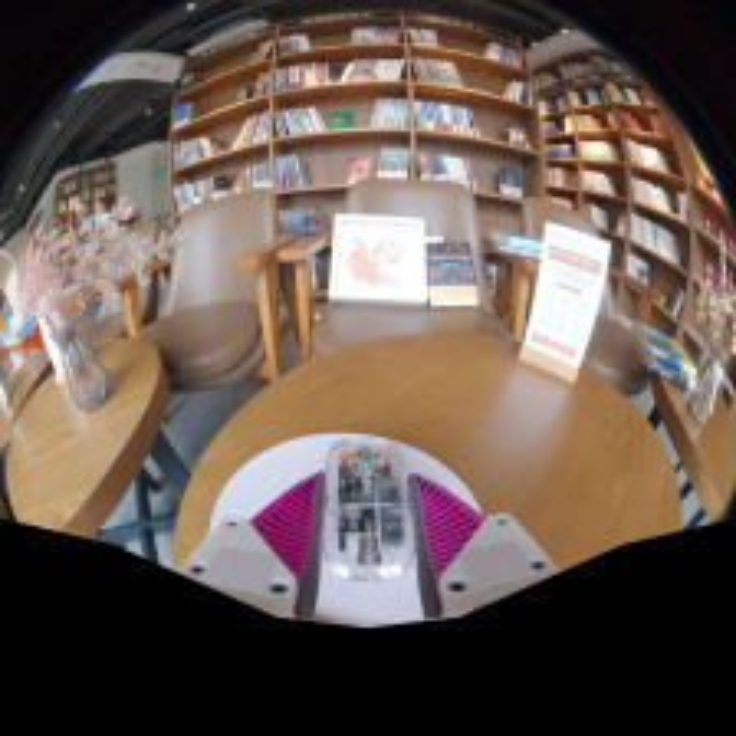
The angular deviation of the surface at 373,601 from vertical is 90 degrees.
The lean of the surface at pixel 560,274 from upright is 0 degrees.
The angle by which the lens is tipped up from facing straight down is 56 degrees.
